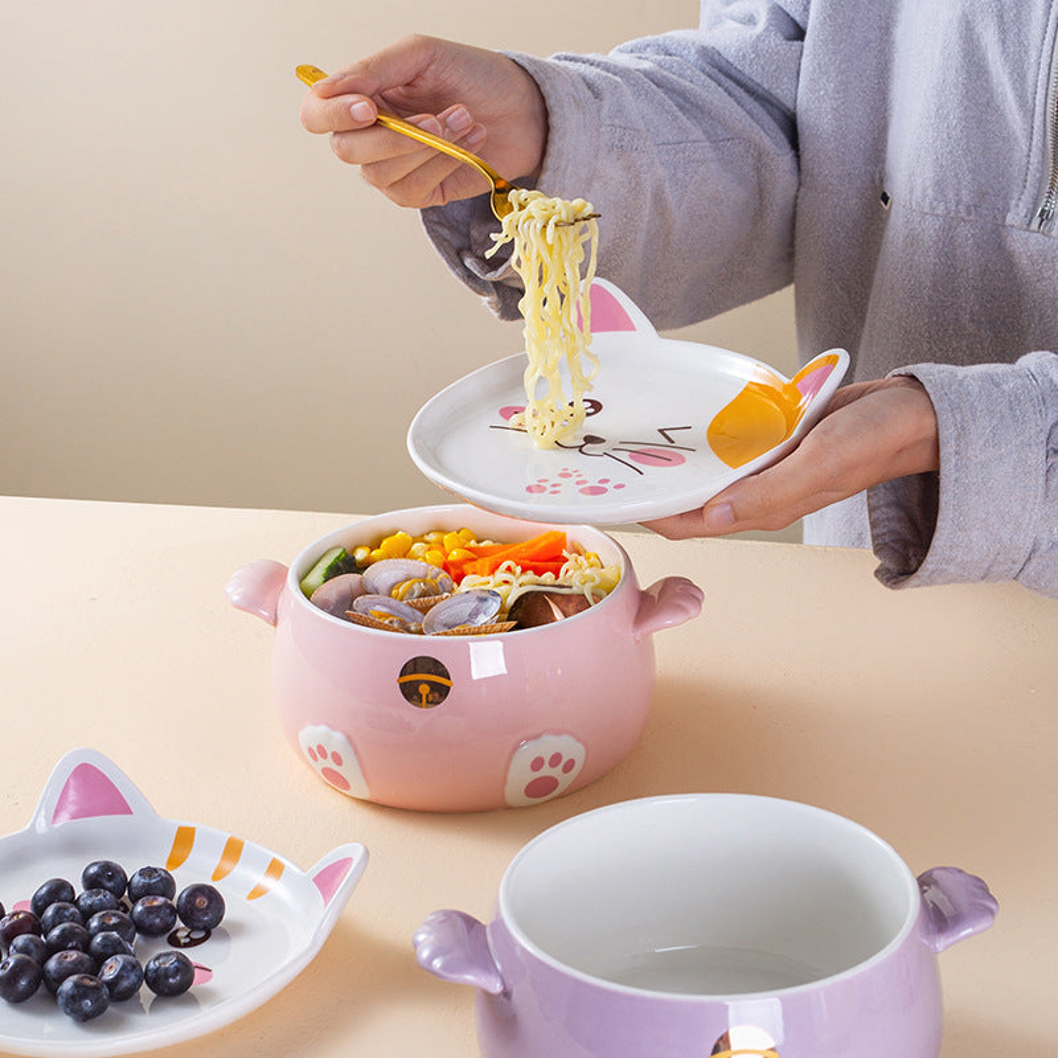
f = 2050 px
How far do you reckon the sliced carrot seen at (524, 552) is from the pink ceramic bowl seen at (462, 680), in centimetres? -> 8.0 centimetres
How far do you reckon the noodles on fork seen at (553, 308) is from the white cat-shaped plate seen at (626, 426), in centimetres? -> 6.9 centimetres
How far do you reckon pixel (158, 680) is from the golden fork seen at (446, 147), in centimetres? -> 25.7 centimetres
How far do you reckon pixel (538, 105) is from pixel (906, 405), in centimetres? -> 27.4 centimetres
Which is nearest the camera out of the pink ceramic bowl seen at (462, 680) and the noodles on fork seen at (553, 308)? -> The pink ceramic bowl
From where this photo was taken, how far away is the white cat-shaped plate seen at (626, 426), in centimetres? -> 82.6 centimetres
